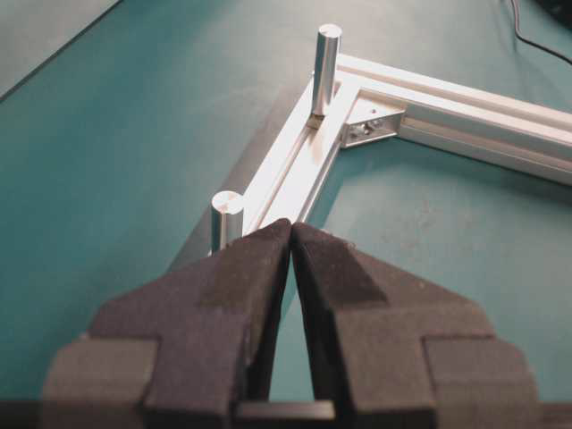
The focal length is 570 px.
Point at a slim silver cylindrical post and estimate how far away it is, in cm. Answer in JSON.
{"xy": [227, 205], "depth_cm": 20.5}
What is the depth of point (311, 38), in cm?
43.2
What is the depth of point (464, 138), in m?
0.344
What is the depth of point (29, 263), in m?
0.279
